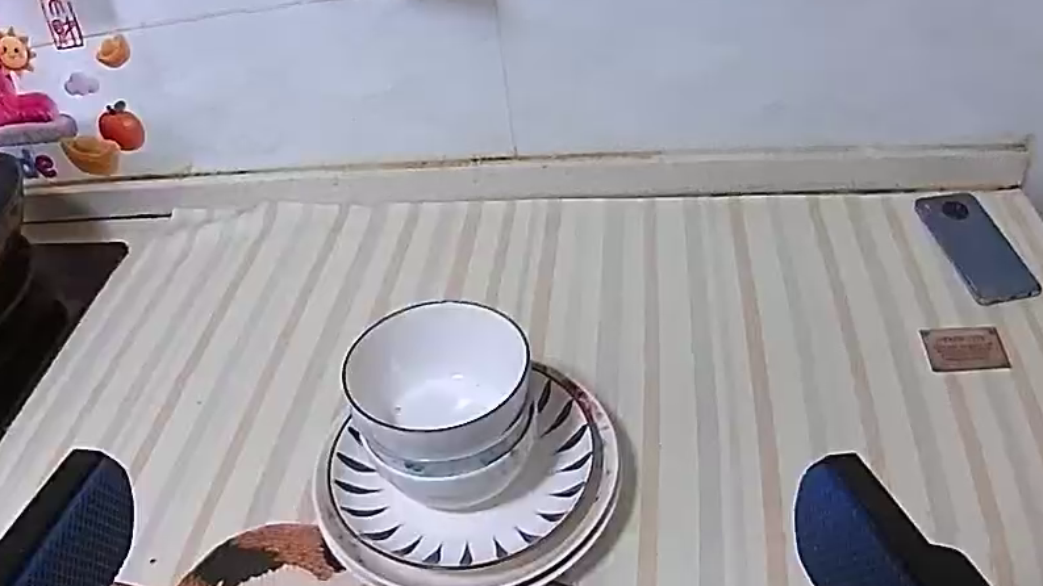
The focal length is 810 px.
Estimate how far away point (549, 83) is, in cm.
75.1
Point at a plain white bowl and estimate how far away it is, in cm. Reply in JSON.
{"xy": [434, 380], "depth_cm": 52.6}
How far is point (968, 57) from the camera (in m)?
0.649
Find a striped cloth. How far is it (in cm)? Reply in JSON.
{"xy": [747, 339], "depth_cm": 61.5}
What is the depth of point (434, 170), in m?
0.819
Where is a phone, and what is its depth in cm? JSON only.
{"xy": [960, 226], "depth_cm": 66.0}
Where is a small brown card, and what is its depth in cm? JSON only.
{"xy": [952, 351], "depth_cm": 55.6}
